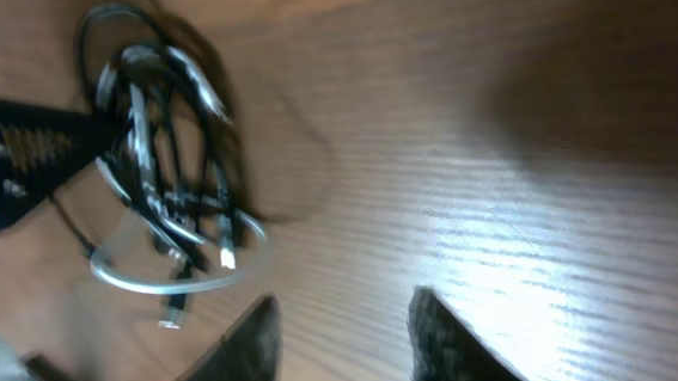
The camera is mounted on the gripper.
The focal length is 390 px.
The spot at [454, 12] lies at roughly 4.7 in from the camera.
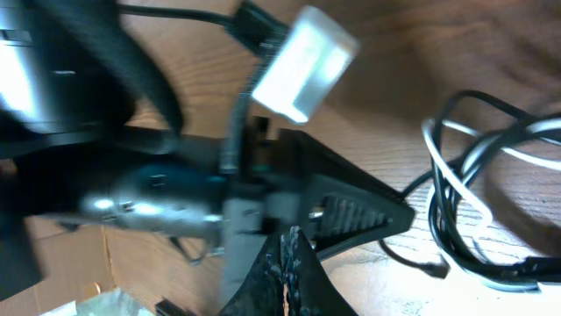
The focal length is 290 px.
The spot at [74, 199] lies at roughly 5.0 in from the camera.
